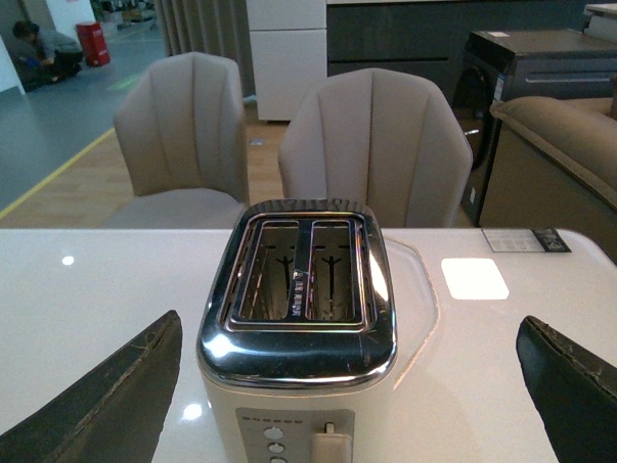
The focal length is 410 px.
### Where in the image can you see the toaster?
(299, 344)

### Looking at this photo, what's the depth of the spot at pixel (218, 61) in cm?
131.3

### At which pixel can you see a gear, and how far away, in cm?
Gear not found

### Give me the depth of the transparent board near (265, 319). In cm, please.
Can't see any transparent board

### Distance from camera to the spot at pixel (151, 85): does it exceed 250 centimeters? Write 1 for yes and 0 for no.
0

